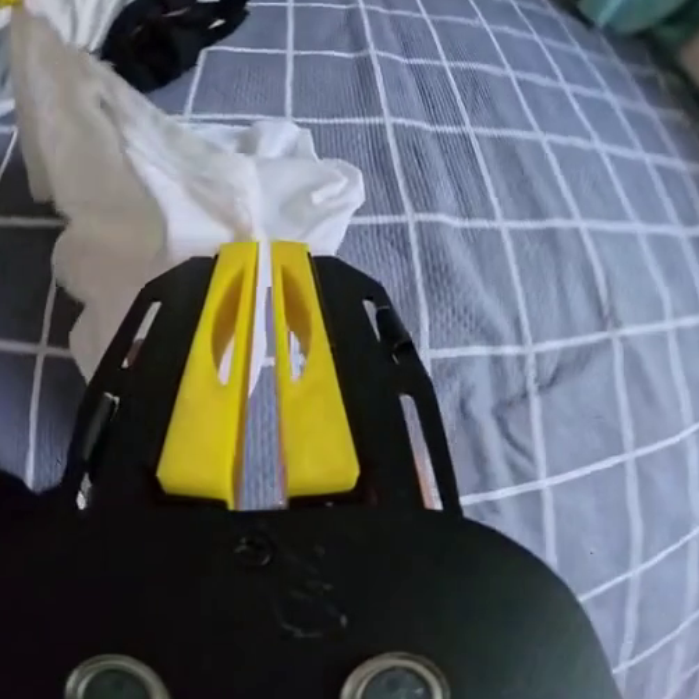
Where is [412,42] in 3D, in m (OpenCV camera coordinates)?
(0.155, -0.597, 0.617)

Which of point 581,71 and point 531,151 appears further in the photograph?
point 581,71

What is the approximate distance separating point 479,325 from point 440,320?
0.057m

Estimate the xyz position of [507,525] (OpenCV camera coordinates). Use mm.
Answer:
(201, 227, 463)

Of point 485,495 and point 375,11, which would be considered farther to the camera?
point 375,11

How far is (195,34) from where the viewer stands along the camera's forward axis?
0.469m

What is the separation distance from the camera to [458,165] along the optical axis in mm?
558

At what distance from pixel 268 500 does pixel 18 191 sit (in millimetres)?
567

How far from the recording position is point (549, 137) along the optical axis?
2.024 ft

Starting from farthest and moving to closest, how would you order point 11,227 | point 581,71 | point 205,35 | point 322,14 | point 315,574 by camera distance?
point 581,71, point 322,14, point 205,35, point 11,227, point 315,574

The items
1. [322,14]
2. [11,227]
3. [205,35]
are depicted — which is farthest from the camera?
[322,14]

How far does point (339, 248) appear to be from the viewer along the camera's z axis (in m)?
0.493

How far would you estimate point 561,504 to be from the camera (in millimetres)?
482

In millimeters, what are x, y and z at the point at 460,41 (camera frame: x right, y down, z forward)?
(270, -632, 647)

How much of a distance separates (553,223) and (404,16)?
55.8cm

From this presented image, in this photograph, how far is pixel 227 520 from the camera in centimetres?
5.5

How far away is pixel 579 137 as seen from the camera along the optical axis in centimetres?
63.9

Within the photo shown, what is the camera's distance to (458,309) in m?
0.502

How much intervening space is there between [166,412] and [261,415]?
361mm

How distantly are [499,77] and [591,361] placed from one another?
0.567 meters

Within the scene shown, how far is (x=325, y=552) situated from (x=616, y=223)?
2.512 feet

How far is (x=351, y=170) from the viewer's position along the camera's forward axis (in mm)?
482
